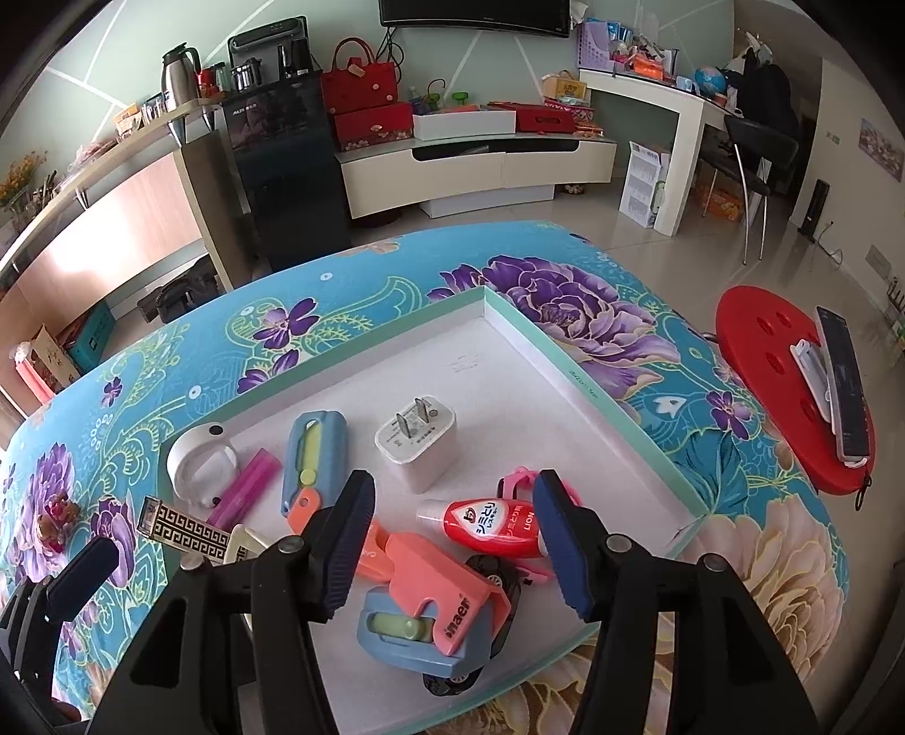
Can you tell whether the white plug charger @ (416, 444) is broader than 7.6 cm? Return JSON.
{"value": false}
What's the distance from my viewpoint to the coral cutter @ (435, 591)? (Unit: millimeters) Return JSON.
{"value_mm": 120}
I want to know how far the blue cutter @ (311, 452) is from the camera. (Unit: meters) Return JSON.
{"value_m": 0.199}
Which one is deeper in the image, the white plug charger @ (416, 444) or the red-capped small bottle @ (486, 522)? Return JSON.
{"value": "white plug charger"}
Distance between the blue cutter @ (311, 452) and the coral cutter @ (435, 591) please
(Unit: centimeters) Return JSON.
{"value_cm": 11.9}
